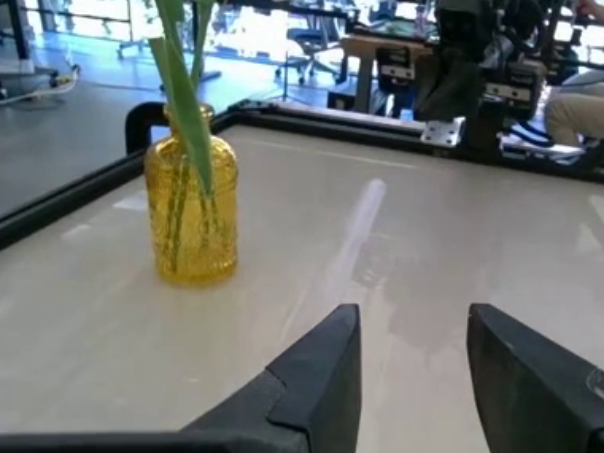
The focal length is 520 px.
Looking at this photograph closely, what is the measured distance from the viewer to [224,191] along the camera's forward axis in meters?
0.374

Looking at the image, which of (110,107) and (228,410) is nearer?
(228,410)

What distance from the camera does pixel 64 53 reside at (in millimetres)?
4616

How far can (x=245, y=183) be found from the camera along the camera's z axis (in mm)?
586

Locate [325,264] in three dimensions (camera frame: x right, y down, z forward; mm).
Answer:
(21, 32, 436)

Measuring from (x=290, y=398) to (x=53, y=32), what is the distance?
5224 mm

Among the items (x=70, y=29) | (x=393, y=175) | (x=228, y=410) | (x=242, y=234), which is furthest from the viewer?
(x=70, y=29)

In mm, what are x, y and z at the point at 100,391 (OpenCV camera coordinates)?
(-111, 92, 299)

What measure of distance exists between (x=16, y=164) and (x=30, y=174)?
0.149 m

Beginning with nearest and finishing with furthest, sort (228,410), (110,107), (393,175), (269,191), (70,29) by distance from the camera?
(228,410)
(269,191)
(393,175)
(110,107)
(70,29)

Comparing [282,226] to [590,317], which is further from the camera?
[282,226]

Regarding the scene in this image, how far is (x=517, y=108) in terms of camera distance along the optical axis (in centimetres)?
50.9

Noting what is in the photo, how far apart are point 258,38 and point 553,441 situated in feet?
15.041

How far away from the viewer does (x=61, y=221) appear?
1.569 feet

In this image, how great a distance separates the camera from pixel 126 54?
4.834 meters

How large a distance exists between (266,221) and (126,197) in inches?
5.60

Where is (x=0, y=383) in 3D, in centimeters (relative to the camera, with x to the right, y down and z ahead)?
(-16.4, 8.7, 30.2)

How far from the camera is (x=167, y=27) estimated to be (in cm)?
30.6

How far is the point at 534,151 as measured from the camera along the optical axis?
70.0 centimetres

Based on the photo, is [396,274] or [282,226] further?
[282,226]

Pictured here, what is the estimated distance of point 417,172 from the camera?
2.152 ft

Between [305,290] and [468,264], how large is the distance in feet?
0.503

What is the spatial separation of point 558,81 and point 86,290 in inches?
92.68
